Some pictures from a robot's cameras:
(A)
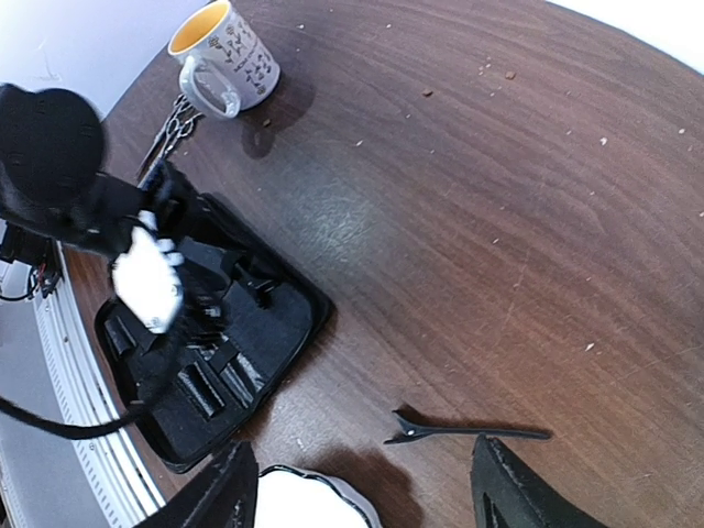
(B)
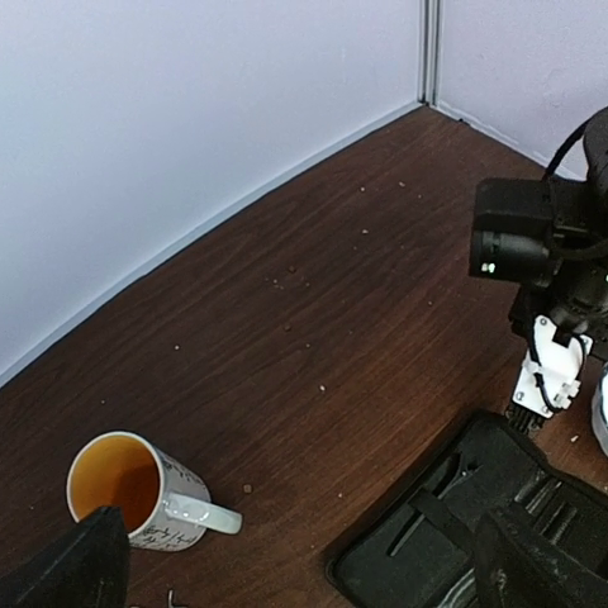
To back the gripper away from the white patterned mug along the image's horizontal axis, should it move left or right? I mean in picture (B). right
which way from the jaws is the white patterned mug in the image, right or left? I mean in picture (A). left
